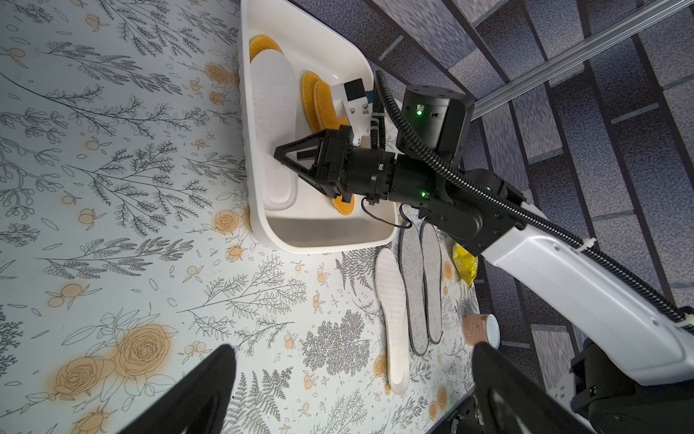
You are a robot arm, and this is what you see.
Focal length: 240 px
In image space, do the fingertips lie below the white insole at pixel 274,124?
yes
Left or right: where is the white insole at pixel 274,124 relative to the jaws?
left
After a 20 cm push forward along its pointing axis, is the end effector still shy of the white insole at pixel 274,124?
yes
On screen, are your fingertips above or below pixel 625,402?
above
